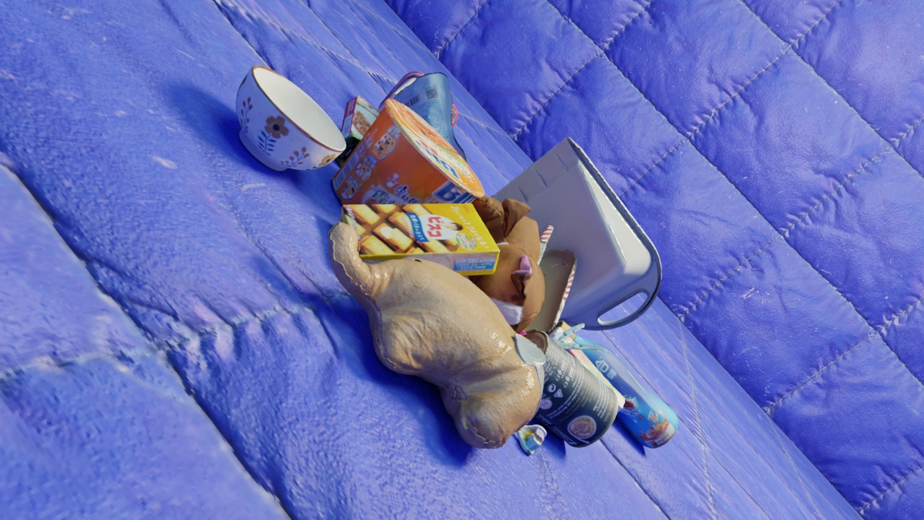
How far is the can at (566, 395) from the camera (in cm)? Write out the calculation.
Edge pixels: (526, 336), (617, 412)
Actual size ≈ 12.4 cm
Apparent size = √((617 − 526)² + (412 − 336)²) = 119 px
Focal length ≈ 660 px
Distance from the camera = focal length × actual size / apparent size = 660 × 12.4 / 119 = 68.8 cm
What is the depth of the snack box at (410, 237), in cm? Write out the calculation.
Edge pixels: (358, 241), (495, 242)
Actual size ≈ 13.3 cm
Apparent size = √((495 − 358)² + (242 − 241)²) = 137 px
Distance from the camera = focal length × actual size / apparent size = 660 × 13.3 / 137 = 64.1 cm
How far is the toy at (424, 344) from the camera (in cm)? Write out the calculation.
Edge pixels: (330, 230), (532, 418)
Actual size ≈ 23.1 cm
Apparent size = √((532 − 330)² + (418 − 230)²) = 276 px
Distance from the camera = focal length × actual size / apparent size = 660 × 23.1 / 276 = 55.2 cm
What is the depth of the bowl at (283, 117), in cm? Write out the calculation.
Edge pixels: (241, 82), (331, 162)
Actual size ≈ 11.7 cm
Apparent size = √((331 − 241)² + (162 − 82)²) = 120 px
Distance from the camera = focal length × actual size / apparent size = 660 × 11.7 / 120 = 64.3 cm
